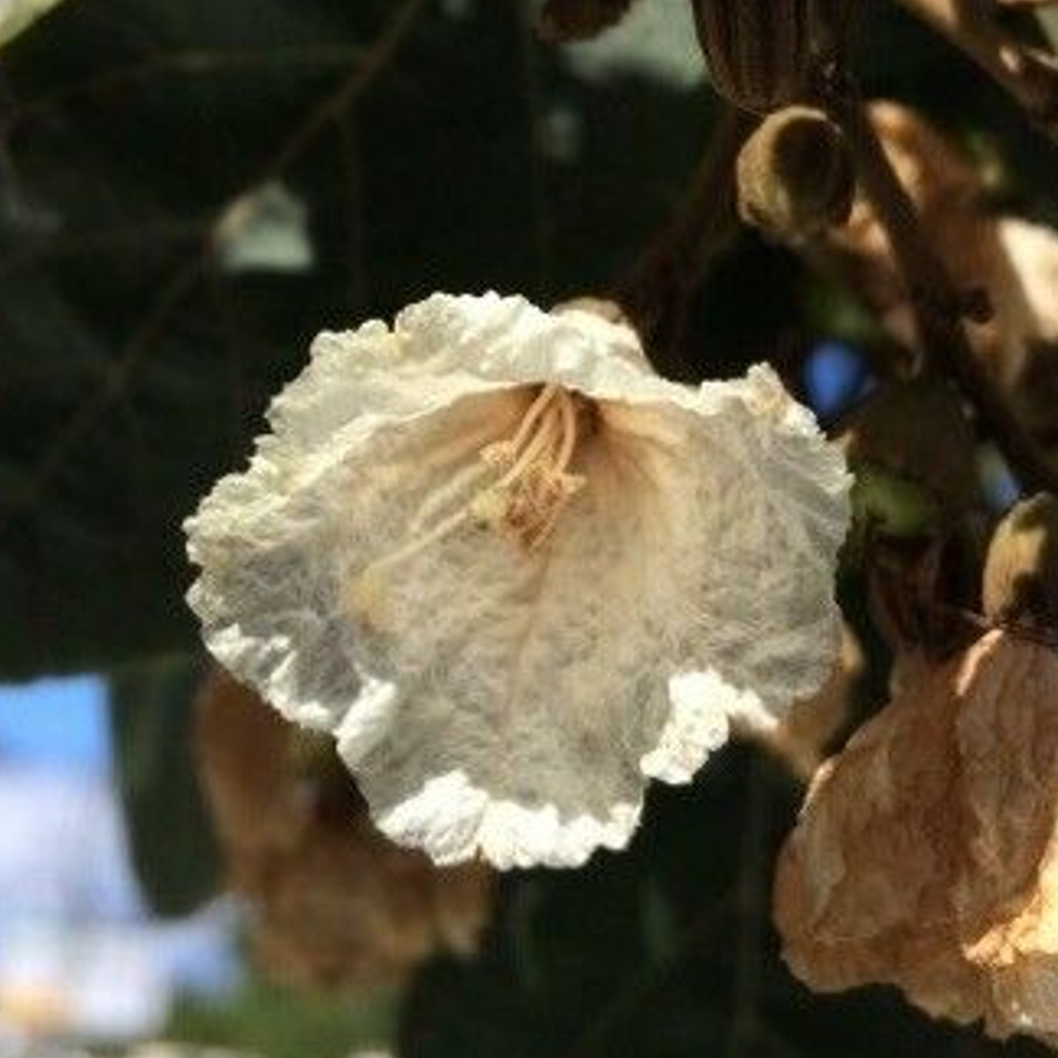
I need to know if the green leaf at (207, 233) is closer than 20 cm to the camera. (yes/no)
no
I need to know if the white flower at (524, 569) is closer than 50 cm to the camera. (yes/no)
yes
I need to know if the point at (488, 89) is closer than 20 cm to the camera. (yes/no)
no
I need to know if the point at (808, 491) is closer than 20 cm to the camera. (yes/no)
no
I need to know if the point at (788, 605) is closer than 70 cm to the camera. (yes/no)
yes
